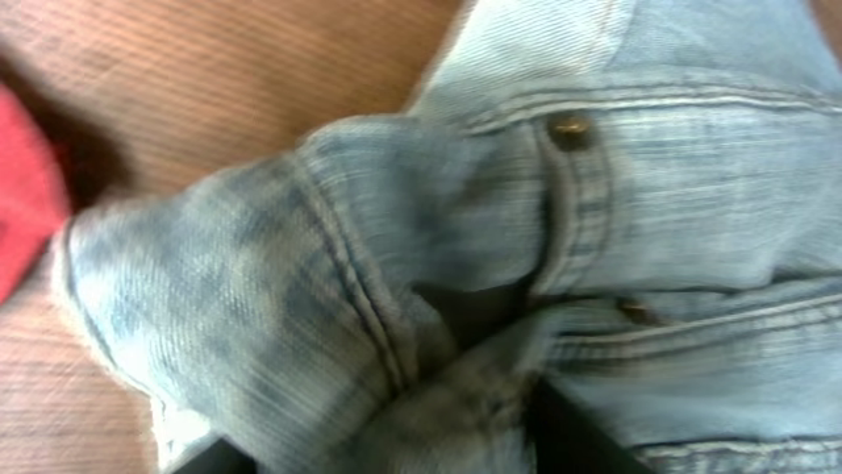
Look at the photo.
Move the end effector until it points at the denim — how far in each direction, sideways and vertical? Answer in inches. Reply in plain English.
=> The end effector points straight at the denim after shifting 0.5 inches to the left and 1.3 inches up.
What's the depth of the denim in this frame? Answer in inches. Reply in plain English.
=> The camera is separated from the denim by 2.7 inches.
